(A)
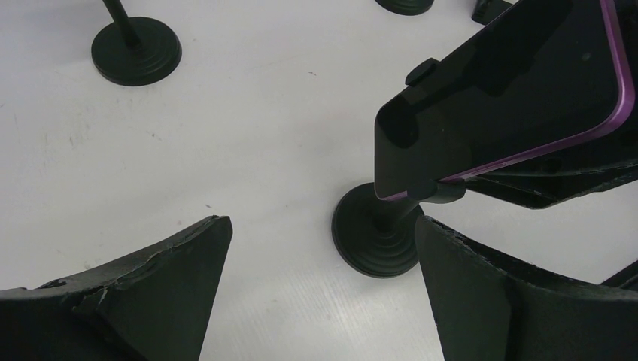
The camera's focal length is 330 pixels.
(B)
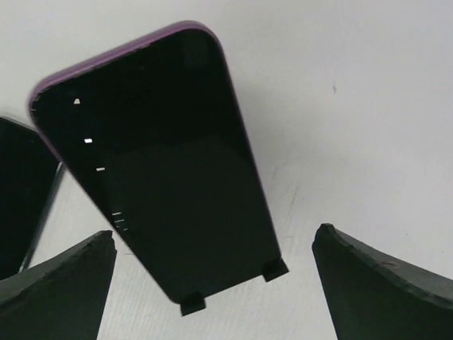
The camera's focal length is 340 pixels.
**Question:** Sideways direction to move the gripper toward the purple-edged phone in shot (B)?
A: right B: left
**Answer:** B

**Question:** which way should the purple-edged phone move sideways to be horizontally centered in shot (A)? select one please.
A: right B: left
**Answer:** B

